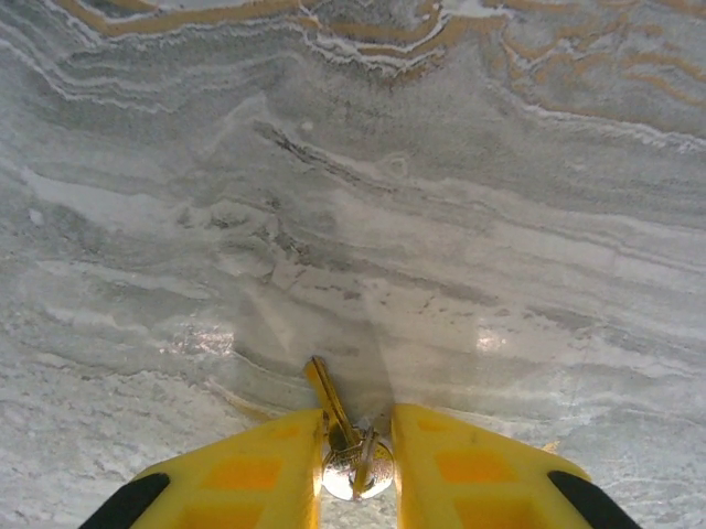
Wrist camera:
### Could you estimate how far the key at (329,395) is from the camera? Tell me briefly.
Depth: 9.0 cm.

### Would you say the marbled table at (441,198) sits under 4 cm away from the camera? Return a boolean.
false

### Looking at this photo, would you say the spot at (438,127) is nearer to the camera than the spot at (363,499)? Return a boolean.
true

### The spot at (122,482) — depth? Answer in a sentence.
I'd say 9.9 cm.

### Given the spot at (151,93) and the spot at (349,477), return the one farther from the camera. Answer in a sentence.
The spot at (349,477) is further.

### Estimate the distance from the camera to the spot at (230,392). Answer in a sentence.
It's roughly 9.1 cm from the lens.

